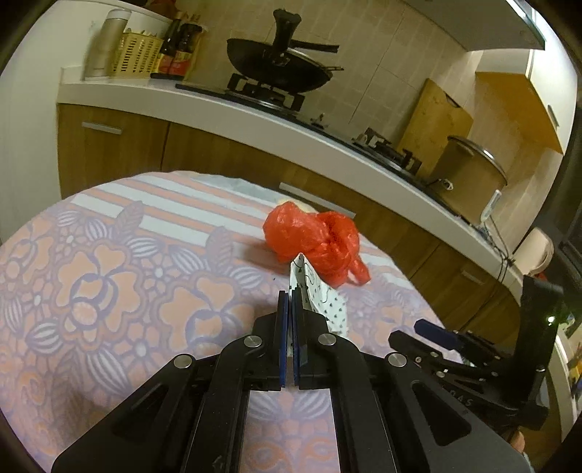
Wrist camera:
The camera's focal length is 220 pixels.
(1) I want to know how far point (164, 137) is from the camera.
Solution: Somewhere near 12.4 inches.
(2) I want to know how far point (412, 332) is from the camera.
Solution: Somewhere near 8.9 inches.
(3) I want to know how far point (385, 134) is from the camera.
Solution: Somewhere near 31.1 inches.
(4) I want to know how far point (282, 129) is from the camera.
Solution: Somewhere near 11.8 inches.
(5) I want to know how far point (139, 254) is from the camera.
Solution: Somewhere near 6.2 inches.
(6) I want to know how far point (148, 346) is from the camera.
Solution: Somewhere near 4.4 inches.
